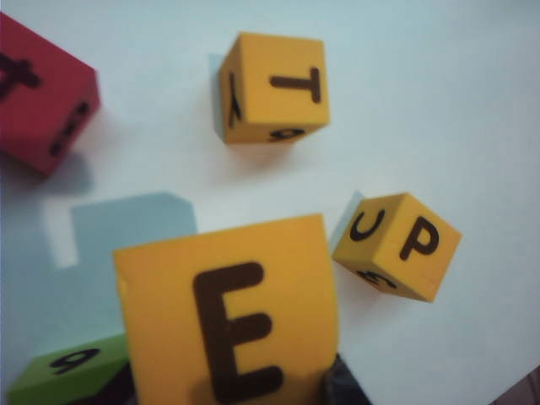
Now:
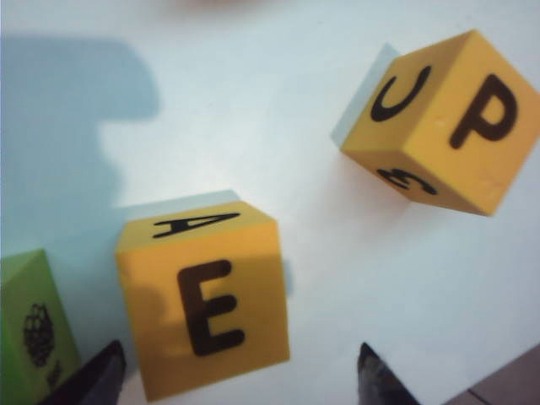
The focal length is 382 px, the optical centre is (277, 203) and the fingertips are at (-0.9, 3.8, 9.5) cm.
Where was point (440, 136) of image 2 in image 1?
[394, 252]
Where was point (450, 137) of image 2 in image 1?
[400, 253]
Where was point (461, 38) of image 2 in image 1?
[399, 196]
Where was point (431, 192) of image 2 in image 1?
[392, 286]
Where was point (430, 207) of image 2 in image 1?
[393, 297]
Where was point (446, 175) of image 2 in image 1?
[401, 276]
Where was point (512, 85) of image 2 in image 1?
[433, 222]
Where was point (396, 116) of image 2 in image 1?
[366, 239]
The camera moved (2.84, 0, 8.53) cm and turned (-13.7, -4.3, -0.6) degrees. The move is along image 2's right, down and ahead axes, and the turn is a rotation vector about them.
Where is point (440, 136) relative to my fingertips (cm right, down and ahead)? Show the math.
In image 1: (394, 252)
Lens distortion: small
Without the rotation = (394, 252) rotated by (13.7, 4.3, 0.6) degrees = (426, 162)
Parallax in y = 162 - 136 = 26 px
Pixels from centre = 162 - 203 = -41 px
Depth = (focal length * move down - pixels from centre * move ahead) / parallax = (382 * 0 - (-41) * 8.53) / 26 = (0 - (-349.73)) / 26 = 349.73 / 26 = 13.5 cm
Right of the camera = (x - centre x) * depth / focal length = (440 - 277) * 13.5 / 382 = 5.8 cm
Down from the camera = (y - centre y) * depth / focal length = (136 - 203) * 13.5 / 382 = -2.4 cm
Offset = (right, down, depth) - fingertips = (5.8, -2.4, 13.5) - (-0.9, 3.8, 9.5) = (6.7, -6.2, 4.0) cm
Would the fingertips close on that exact spot? no
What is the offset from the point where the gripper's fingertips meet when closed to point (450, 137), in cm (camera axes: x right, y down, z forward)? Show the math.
In image 1: (400, 253)
Lens distortion: small
Without the rotation = (400, 253) rotated by (13.7, 4.3, 0.6) degrees = (432, 163)
Parallax in y = 163 - 137 = 26 px
Pixels from centre = 163 - 203 = -40 px
Depth = (focal length * move down - pixels from centre * move ahead) / parallax = (382 * 0 - (-40) * 8.53) / 26 = (0 - (-341.2)) / 26 = 341.2 / 26 = 13.1 cm
Right of the camera = (x - centre x) * depth / focal length = (450 - 277) * 13.1 / 382 = 5.9 cm
Down from the camera = (y - centre y) * depth / focal length = (137 - 203) * 13.1 / 382 = -2.3 cm
Offset = (right, down, depth) - fingertips = (5.9, -2.3, 13.1) - (-0.9, 3.8, 9.5) = (6.8, -6.1, 3.6) cm
Would the fingertips close on that exact spot? no
